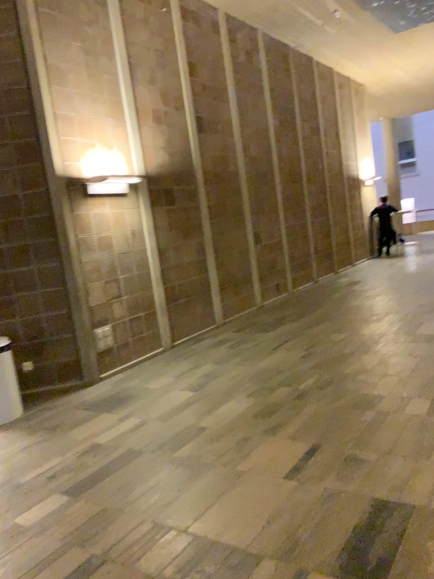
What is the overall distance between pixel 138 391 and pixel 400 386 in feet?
7.74

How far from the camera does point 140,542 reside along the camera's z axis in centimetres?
232

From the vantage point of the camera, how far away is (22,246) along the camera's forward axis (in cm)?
474

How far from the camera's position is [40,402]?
15.4ft

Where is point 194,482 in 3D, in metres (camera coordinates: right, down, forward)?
(-0.13, 1.17, 2.82)

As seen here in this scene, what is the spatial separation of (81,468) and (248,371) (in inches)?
80.2

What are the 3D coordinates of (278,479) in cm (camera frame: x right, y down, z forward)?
(35, 111, 271)

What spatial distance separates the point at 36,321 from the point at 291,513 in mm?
3342

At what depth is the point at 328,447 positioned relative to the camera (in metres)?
2.99

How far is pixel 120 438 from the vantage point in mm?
3584

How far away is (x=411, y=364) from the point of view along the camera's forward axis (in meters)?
4.25

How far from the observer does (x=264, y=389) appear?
4.22 metres

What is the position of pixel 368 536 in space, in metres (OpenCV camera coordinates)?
(0.68, 1.13, 2.14)

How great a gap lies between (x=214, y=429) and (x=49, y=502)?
1205mm

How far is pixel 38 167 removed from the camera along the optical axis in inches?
189

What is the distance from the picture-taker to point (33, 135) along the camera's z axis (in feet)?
15.6

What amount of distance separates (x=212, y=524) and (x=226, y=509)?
0.14 m

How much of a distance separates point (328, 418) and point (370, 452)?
1.85 feet
